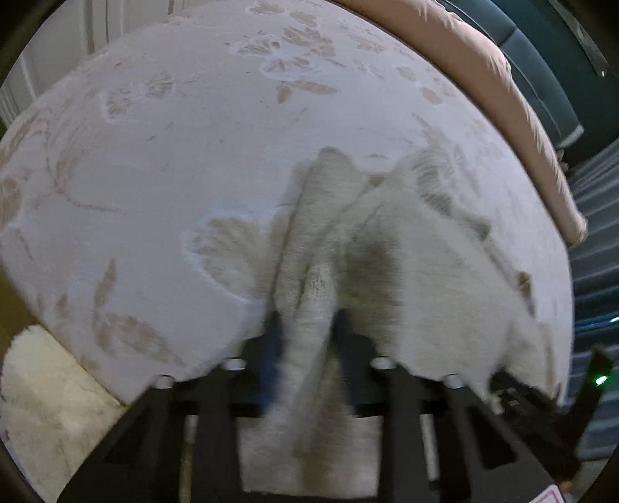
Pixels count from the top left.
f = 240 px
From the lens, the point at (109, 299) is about 9 cm away.
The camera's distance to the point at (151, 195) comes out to 11 cm.
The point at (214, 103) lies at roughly 14 cm from the camera.
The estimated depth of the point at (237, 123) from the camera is 14 cm.
